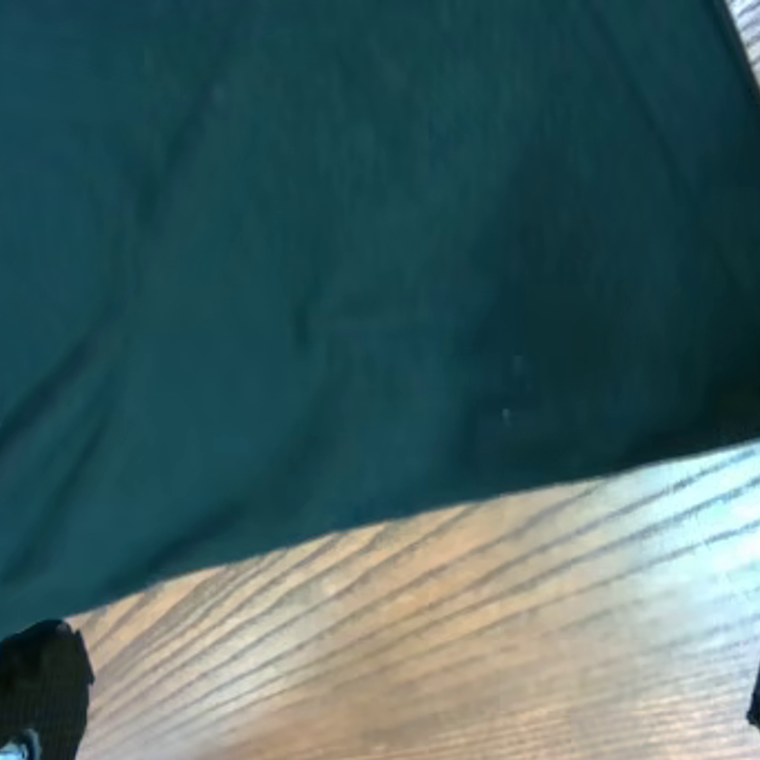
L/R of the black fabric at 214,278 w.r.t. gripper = Left
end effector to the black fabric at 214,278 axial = 13.0 cm
